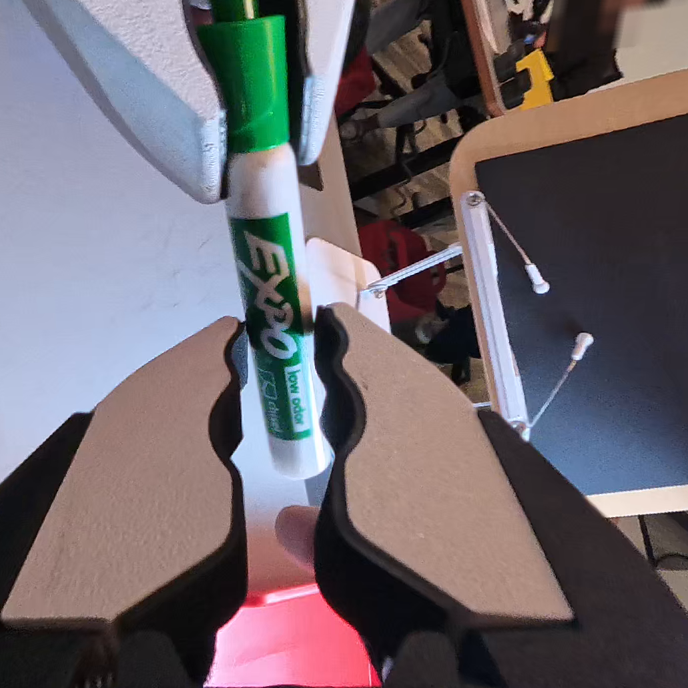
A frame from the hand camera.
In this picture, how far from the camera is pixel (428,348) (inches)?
Estimated at 95.1 in.
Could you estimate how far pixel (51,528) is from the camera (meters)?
Roughly 0.069 m from the viewpoint.
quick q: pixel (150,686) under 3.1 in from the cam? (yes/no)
yes
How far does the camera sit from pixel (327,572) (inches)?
Looks like 3.1 in.
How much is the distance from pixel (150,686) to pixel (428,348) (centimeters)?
Looks like 239.0 cm.
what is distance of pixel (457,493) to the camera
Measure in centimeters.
It's 8.1 cm away.
